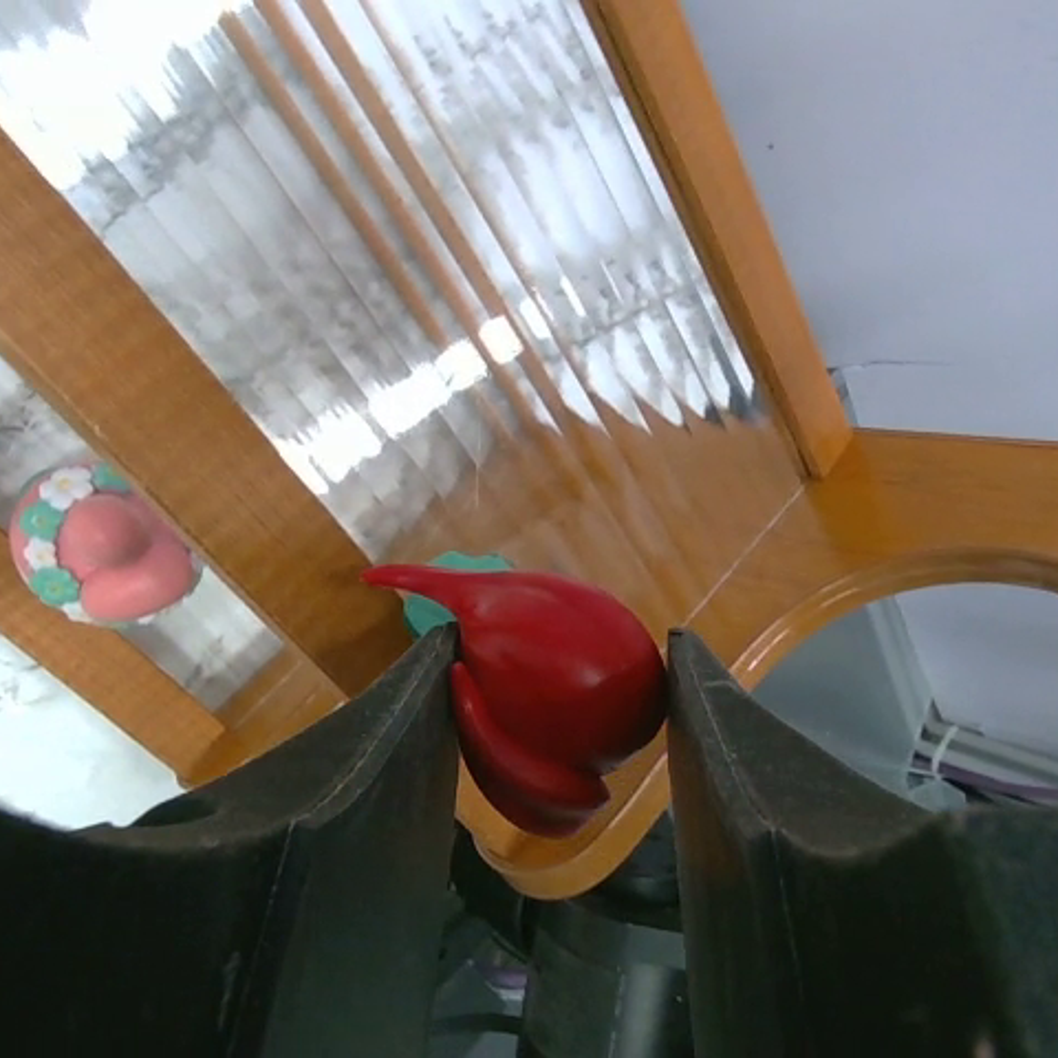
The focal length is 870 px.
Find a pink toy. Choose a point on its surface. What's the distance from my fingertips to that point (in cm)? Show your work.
Where the fingertips would meet: pixel (566, 648), depth ≈ 14.9 cm
Pink toy: pixel (95, 552), depth ≈ 19.6 cm
Forward = object depth - fingertip depth = 19.6 - 14.9 = 4.7 cm
Right of the fingertips ≈ -11.0 cm
Down from the fingertips ≈ -1.6 cm
Total distance = √(forward² + right² + down²) = √(4.7² + (-11.0)² + (-1.6)²) = 12.1 cm
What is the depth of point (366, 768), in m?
0.09
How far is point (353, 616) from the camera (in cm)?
15.5
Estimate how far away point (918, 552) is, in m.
0.20
